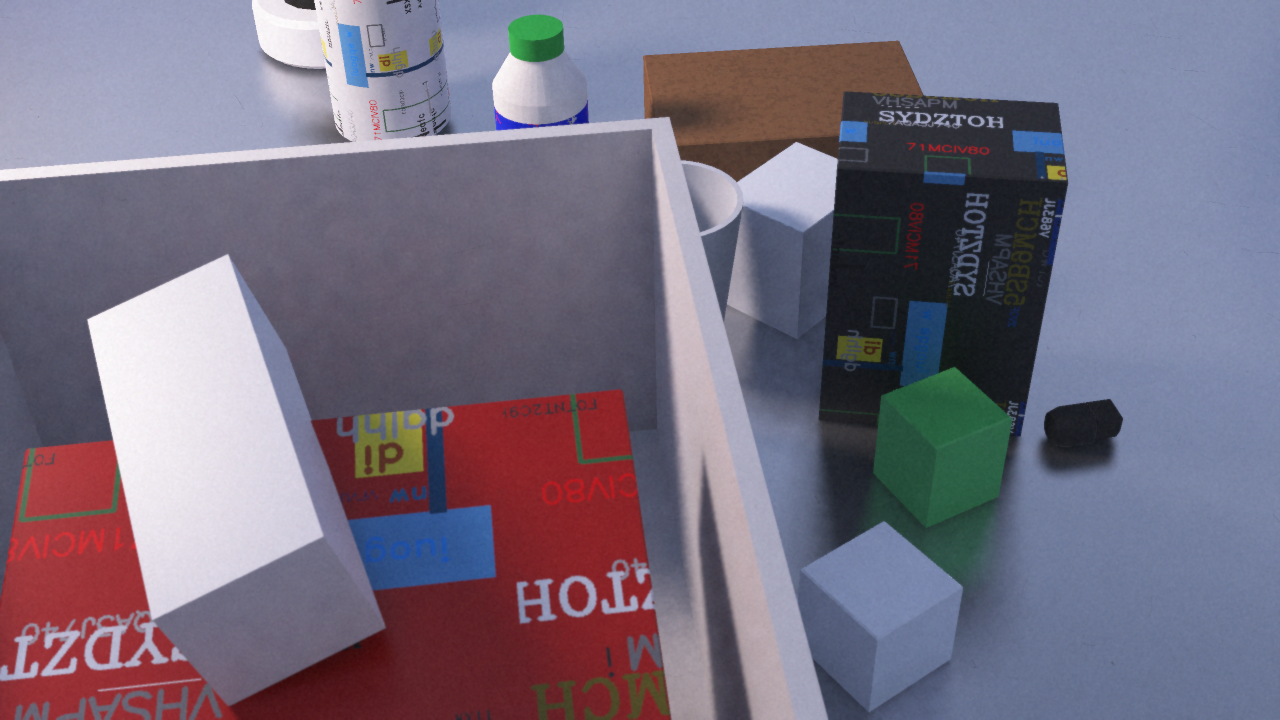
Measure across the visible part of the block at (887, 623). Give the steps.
Real size ≈ 6.2 cm
Opposite edges: (838, 547), (922, 676)
Size in pixels = sqrt((922 - 838)^2 + (676 - 547)^2) = 154 px
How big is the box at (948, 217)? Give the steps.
Real size ≈ 12.6 cm
Opposite edges: (936, 373), (958, 98)
Size in pixels = sqrt((958 - 936)^2 + (373 - 98)^2) = 276 px
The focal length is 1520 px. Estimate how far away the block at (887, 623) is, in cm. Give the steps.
Distance from the camera = focal length * real size / size in pixels = 1520 * 6.2 / 154 = 61.2 cm
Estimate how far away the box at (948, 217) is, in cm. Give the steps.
Distance from the camera = focal length * real size / size in pixels = 1520 * 12.6 / 276 = 69.4 cm
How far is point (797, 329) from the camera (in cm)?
78.4
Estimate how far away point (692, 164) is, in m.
0.75
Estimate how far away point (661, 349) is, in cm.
67.3
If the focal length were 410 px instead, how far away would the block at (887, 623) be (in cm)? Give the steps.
Distance from the camera = focal length * real size / size in pixels = 410 * 6.2 / 154 = 16.5 cm
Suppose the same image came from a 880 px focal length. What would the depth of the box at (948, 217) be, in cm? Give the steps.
Distance from the camera = focal length * real size / size in pixels = 880 * 12.6 / 276 = 40.2 cm
